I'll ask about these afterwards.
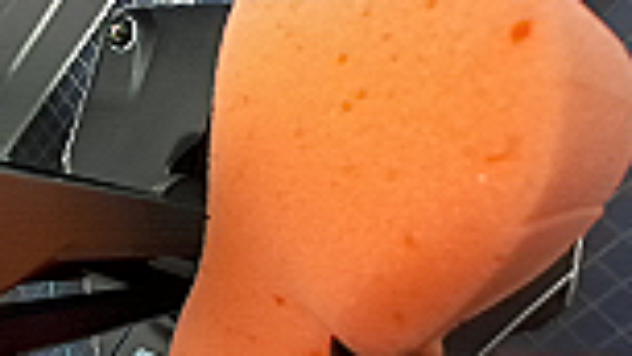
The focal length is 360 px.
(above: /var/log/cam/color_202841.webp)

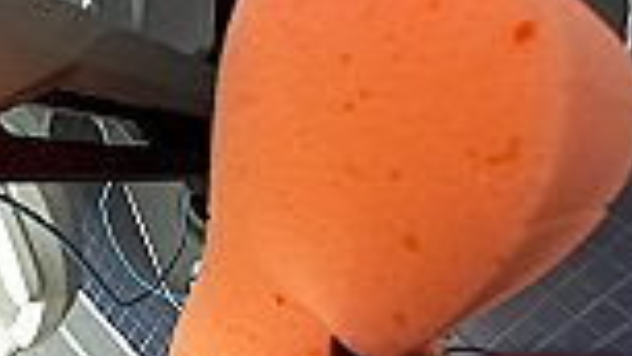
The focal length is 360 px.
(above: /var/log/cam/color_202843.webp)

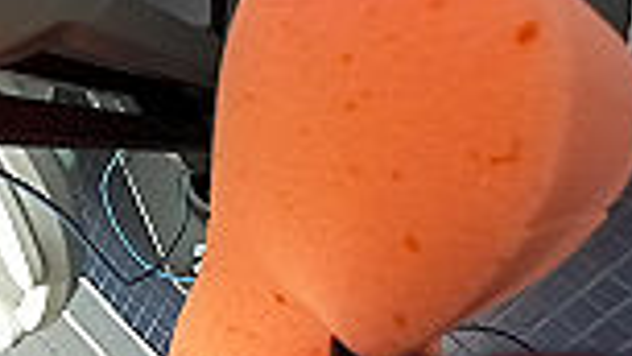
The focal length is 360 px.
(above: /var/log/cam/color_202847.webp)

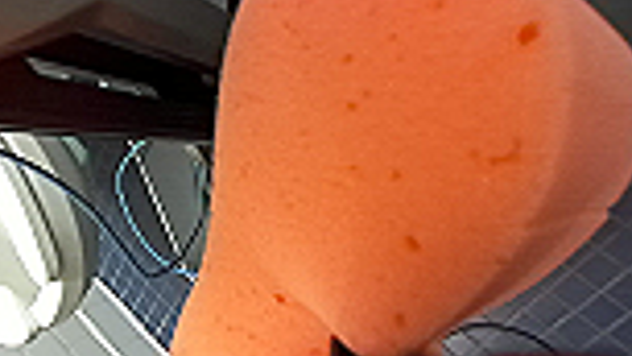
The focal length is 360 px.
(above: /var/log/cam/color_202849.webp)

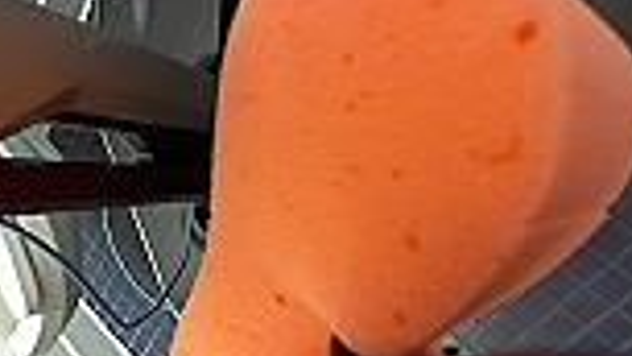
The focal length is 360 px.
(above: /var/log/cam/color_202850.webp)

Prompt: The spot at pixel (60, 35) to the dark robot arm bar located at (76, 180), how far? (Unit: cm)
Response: 5.7

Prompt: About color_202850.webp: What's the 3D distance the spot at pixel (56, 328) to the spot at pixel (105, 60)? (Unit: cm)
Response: 52.7

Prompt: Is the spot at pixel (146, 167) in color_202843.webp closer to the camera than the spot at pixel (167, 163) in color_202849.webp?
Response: yes

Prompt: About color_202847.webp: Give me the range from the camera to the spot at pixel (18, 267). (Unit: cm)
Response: 48.4

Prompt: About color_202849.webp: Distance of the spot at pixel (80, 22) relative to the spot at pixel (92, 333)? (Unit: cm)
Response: 113.7

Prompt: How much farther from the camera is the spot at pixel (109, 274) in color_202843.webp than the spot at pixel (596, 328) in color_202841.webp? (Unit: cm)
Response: 37.3

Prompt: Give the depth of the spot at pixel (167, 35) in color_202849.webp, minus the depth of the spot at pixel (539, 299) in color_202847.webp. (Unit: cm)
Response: -47.0

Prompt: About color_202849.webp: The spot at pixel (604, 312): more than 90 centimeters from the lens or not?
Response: no

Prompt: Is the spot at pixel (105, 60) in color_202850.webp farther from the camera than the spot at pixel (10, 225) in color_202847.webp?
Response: no

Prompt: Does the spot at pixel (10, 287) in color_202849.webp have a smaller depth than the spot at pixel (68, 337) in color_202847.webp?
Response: yes

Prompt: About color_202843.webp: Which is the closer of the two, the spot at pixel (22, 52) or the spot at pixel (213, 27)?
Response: spot at pixel (22, 52)

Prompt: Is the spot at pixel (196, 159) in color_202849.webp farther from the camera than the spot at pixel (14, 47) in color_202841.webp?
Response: no

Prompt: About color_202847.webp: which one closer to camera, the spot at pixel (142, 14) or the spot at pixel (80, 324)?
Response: spot at pixel (142, 14)

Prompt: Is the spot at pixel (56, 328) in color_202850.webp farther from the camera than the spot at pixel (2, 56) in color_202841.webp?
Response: no

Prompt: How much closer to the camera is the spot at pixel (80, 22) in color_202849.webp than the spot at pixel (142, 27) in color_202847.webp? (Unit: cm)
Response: 4.0

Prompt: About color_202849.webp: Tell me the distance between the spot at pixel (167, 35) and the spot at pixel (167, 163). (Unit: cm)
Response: 35.8

